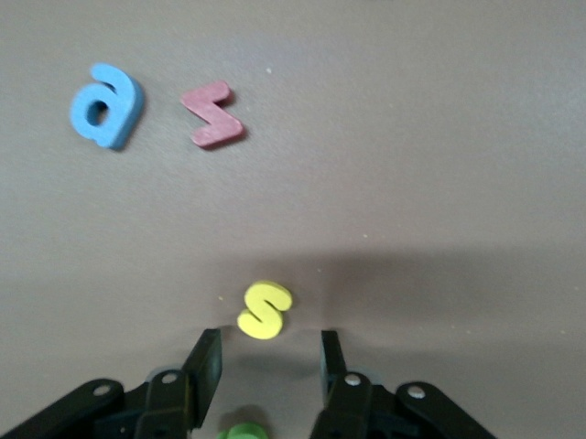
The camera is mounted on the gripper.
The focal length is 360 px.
I need the approach-axis distance from the fingertips to the blue letter near (105, 104). Use inches.
0.5 inches
Lateral offset direction of the red letter near (212, 113) relative to the TCP: left or right?
(A) left
(B) right
A
What lateral offset separates the blue letter near (105, 104) from the gripper's fingertips?
(A) left: 3.0 inches
(B) right: 3.0 inches
A
Please report the distance between the lens and the red letter near (212, 113).
(A) 9.4 inches
(B) 6.1 inches
B
in the cam frame, jaws up or down toward the red letter near (212, 113)
(A) down
(B) up
B
